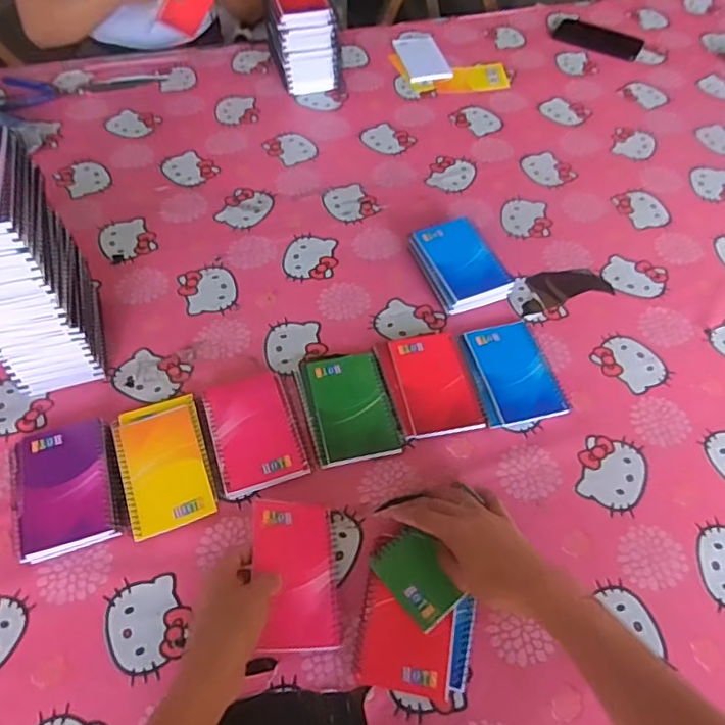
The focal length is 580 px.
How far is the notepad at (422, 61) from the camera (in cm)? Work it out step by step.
Opposite edges: (408, 32), (434, 82)
Actual size ~ 10.5 cm
Apparent size = sqrt((434 - 408)**2 + (82 - 32)**2) = 56 px
Distance from the camera = focal length * actual size / apparent size = 580 * 10.5 / 56 = 108.8 cm
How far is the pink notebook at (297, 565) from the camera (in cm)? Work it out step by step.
Opposite edges: (284, 501), (296, 652)
Actual size ~ 14.0 cm
Apparent size = sqrt((296 - 284)**2 + (652 - 501)**2) = 151 px
Distance from the camera = focal length * actual size / apparent size = 580 * 14.0 / 151 = 53.8 cm
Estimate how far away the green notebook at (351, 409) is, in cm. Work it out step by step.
Opposite edges: (335, 356), (364, 460)
Actual size ~ 12.1 cm
Apparent size = sqrt((364 - 335)**2 + (460 - 356)**2) = 108 px
Distance from the camera = focal length * actual size / apparent size = 580 * 12.1 / 108 = 65.0 cm
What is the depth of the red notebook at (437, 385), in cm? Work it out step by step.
Opposite edges: (413, 337), (448, 434)
Actual size ~ 11.9 cm
Apparent size = sqrt((448 - 413)**2 + (434 - 337)**2) = 103 px
Distance from the camera = focal length * actual size / apparent size = 580 * 11.9 / 103 = 67.0 cm
